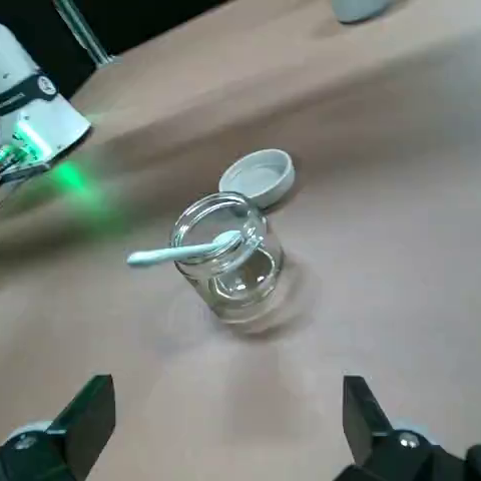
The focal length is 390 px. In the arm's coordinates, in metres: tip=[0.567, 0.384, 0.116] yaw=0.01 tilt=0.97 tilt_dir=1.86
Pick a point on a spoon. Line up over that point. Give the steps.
Spoon: at (141, 258)
Going straight down, the gripper lands at: (310, 457)
Error right in the picture ≈ -0.075 m
Error up in the picture ≈ 0.105 m
Picture right, in the arm's axes = (cos(yaw), sin(yaw)) = (cos(0.01), sin(0.01)) = (1.000, 0.010)
Picture up, in the arm's axes = (-sin(yaw), cos(yaw)) = (-0.010, 1.000)
Move = error right × picture right + error up × picture up = -0.075 × (1.000, 0.010) + 0.105 × (-0.010, 1.000) = (-0.076, 0.104) m
Target = tip + move = (0.567, 0.384) + (-0.076, 0.104) = (0.491, 0.488) m
Length of the move = √((-0.076)² + 0.104²) = 0.129 m
Lined up to begin with (within 0.02 m)? 0.129 ≥ 0.02, so no
